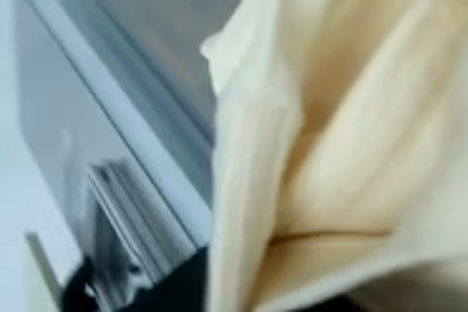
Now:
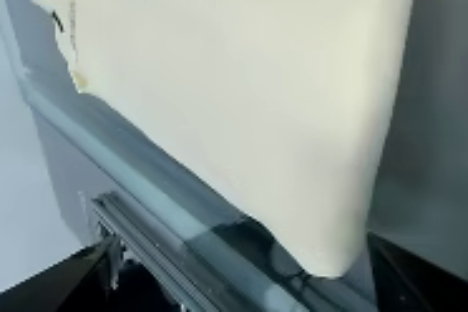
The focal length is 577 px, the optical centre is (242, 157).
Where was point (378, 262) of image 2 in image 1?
on the gripper
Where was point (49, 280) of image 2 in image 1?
on the gripper
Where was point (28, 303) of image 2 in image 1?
on the gripper
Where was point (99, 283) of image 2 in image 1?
on the gripper
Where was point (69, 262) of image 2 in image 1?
on the gripper
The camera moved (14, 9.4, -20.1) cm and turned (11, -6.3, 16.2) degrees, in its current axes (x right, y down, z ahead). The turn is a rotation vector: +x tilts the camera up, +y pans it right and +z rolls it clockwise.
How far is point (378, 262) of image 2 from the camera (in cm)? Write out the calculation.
In image 1: it moves with the camera, so can't triangulate
Depth by eye ≈ 17.9 cm
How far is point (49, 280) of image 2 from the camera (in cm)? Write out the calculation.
In image 1: it moves with the camera, so can't triangulate
Depth by eye ≈ 15.7 cm
